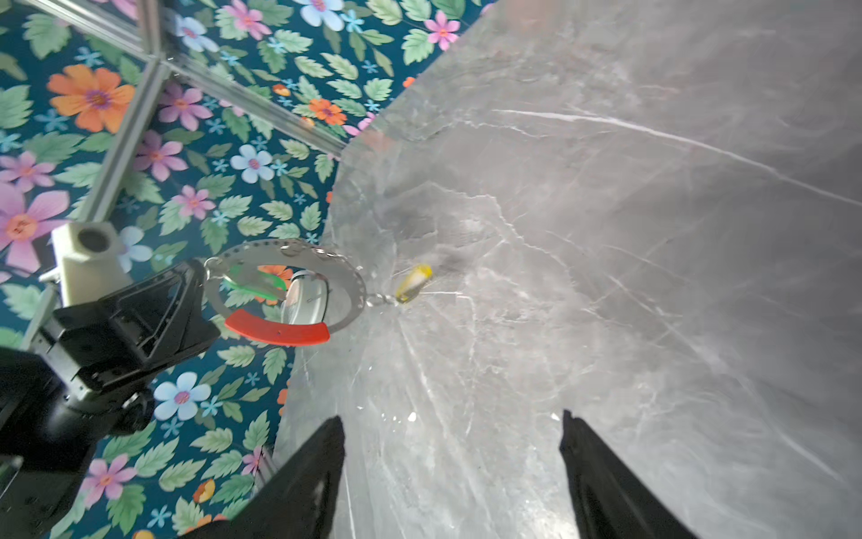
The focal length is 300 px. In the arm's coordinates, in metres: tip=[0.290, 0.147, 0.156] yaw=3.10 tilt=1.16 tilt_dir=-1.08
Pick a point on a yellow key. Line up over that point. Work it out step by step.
Yellow key: at (413, 282)
Spot straight below the gripper: (633, 421)
Error right in the picture: about -0.222 m
Error up in the picture: about 0.147 m
Picture right, in the arm's axes = (cos(yaw), sin(yaw)) = (cos(3.10), sin(3.10)) = (-0.999, 0.042)
Picture up, in the arm's axes = (-sin(yaw), cos(yaw)) = (-0.042, -0.999)
Move = error right * picture right + error up * picture up = -0.222 * (-0.999, 0.042) + 0.147 * (-0.042, -0.999) = (0.216, -0.156) m
New position = tip + move = (0.290, 0.147) + (0.216, -0.156) = (0.506, -0.009) m
Length of the move = sqrt(0.216^2 + (-0.156)^2) = 0.266 m
Already lined up (within 0.02 m)? 0.266 >= 0.02, so no
